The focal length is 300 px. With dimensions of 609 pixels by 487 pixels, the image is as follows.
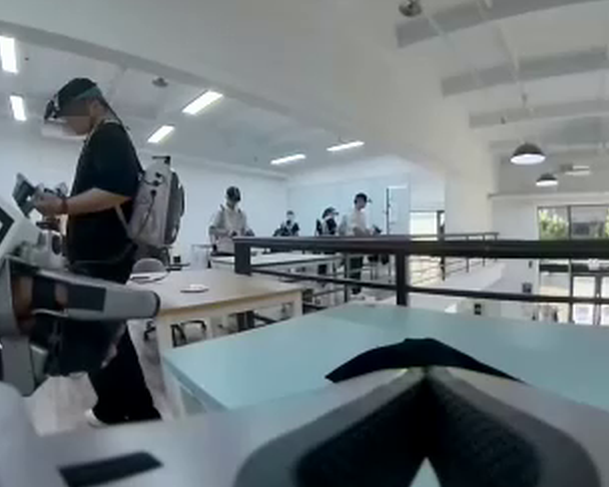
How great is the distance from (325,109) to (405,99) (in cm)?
173.5

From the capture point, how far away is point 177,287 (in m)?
1.793

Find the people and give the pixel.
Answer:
(233, 213)

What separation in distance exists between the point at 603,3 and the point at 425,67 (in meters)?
2.826

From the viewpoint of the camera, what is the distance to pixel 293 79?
2.865m

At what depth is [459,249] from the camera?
1.140 meters

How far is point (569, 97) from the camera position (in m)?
3.587

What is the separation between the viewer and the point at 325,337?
90.6 cm

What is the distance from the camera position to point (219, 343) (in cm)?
88.9

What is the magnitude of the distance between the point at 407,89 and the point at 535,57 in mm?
2134

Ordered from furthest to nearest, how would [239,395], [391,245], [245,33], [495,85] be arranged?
[495,85], [245,33], [391,245], [239,395]

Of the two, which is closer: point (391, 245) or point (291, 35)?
point (391, 245)

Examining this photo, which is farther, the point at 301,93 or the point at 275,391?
the point at 301,93

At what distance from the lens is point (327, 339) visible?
88.5 cm

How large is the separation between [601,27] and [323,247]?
446.7cm

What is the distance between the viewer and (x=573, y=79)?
307.6 centimetres

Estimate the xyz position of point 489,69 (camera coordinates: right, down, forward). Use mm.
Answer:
(2784, -2894, 3757)

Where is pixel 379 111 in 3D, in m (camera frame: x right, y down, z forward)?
(0.902, -1.760, 3.724)
